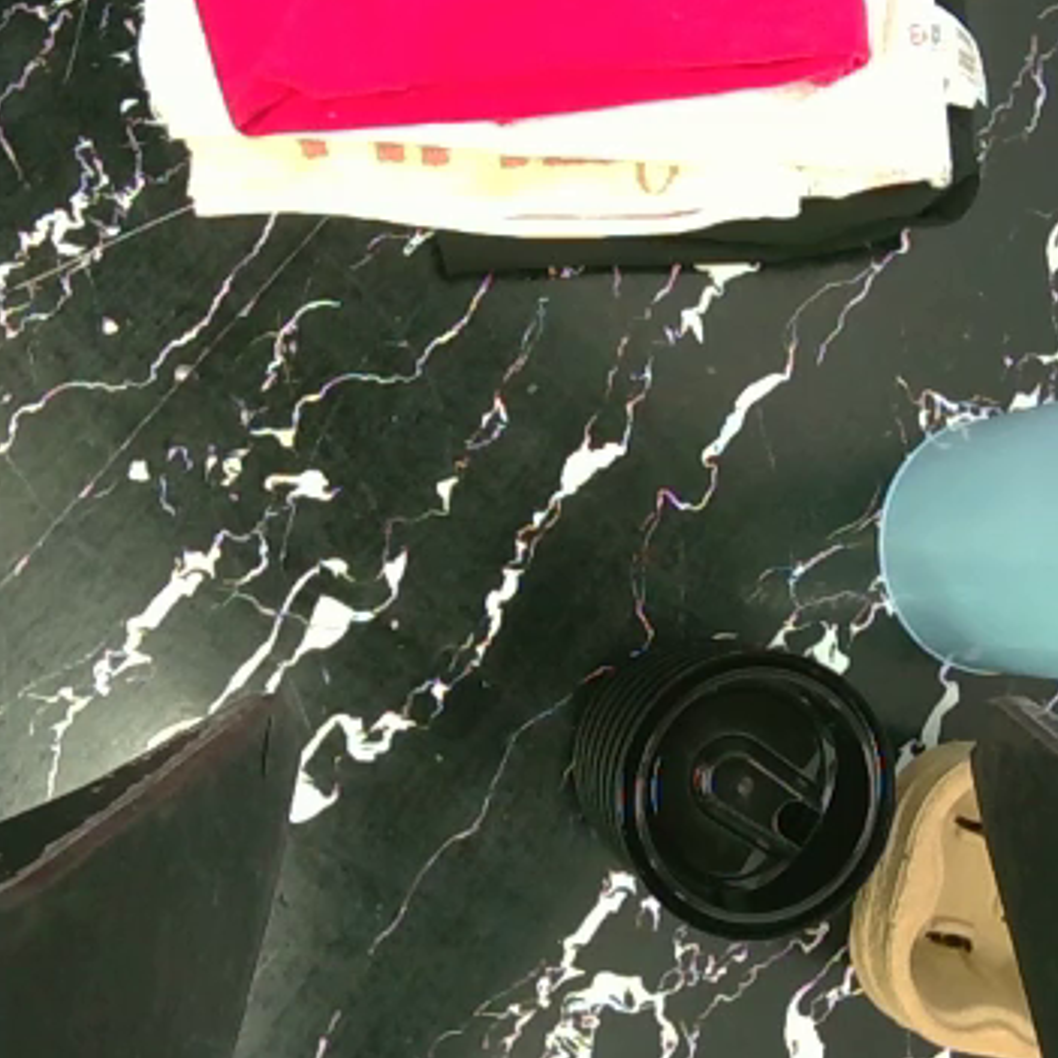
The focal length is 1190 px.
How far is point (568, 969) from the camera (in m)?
0.44
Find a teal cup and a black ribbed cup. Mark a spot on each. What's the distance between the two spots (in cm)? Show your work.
Teal cup: pixel (1026, 513), depth ≈ 38.9 cm
Black ribbed cup: pixel (730, 767), depth ≈ 37.9 cm
Offset in the image plane ≈ 12.8 cm
Depth offset = 38.9 − 37.9 = 1.0 cm
Distance = √(offset in the image plane² + depth offset²) = √(12.8² + 1.0²) = 12.8 cm
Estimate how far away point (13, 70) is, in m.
0.39
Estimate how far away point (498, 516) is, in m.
0.43
